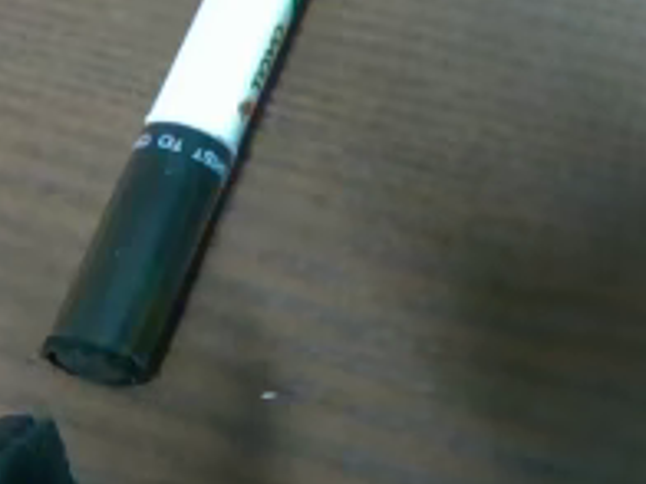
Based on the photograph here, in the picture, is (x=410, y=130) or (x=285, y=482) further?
(x=410, y=130)

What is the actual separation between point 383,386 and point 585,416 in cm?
3.1

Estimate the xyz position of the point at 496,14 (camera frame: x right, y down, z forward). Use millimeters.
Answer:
(33, -43, 199)

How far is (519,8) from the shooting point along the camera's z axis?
200mm

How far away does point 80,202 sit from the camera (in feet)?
0.624

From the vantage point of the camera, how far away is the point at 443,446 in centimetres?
16.6

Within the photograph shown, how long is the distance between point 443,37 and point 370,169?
3.1 cm

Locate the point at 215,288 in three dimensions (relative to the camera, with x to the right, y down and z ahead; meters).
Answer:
(-0.016, 0.007, 0.181)

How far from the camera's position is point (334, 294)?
0.585ft

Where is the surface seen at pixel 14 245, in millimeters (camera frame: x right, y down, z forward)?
(-48, 0, 188)

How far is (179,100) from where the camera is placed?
0.183m

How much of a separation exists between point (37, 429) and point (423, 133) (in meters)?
0.102

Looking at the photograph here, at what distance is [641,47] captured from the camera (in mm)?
193

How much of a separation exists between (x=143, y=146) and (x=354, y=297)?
0.042m

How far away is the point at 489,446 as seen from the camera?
16.5 cm

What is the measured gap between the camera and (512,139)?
0.187 meters

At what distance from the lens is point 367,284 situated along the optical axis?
0.178 metres

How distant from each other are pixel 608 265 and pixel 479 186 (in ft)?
0.085

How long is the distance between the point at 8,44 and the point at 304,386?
0.085 metres

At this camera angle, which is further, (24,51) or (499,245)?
(24,51)
